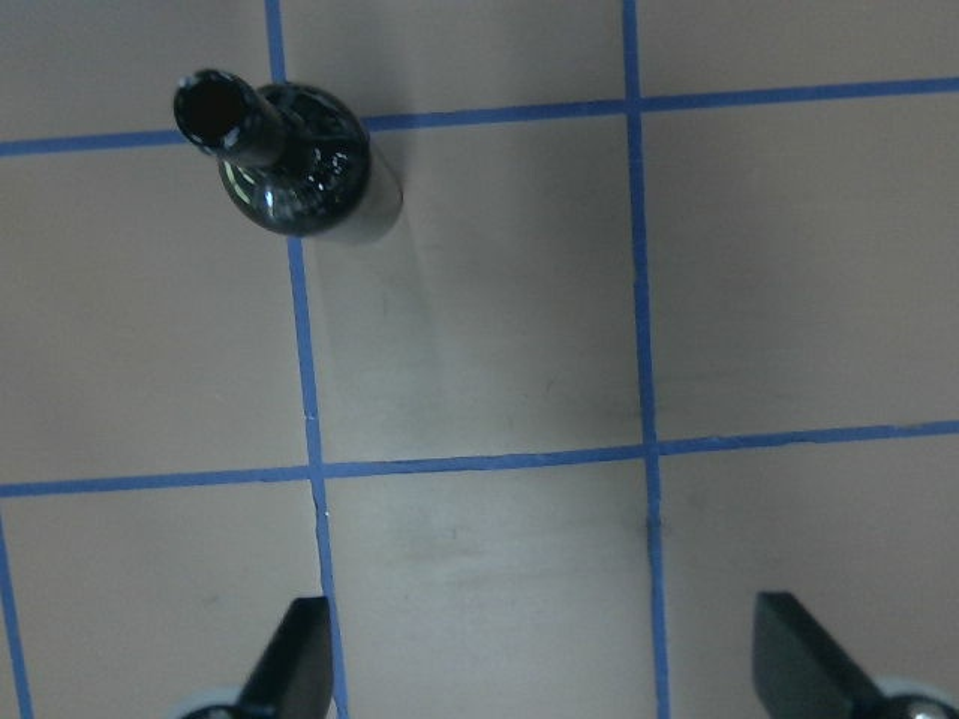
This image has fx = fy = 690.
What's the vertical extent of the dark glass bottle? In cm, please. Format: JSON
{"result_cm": 24.9}
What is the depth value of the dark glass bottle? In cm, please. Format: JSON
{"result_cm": 29.0}
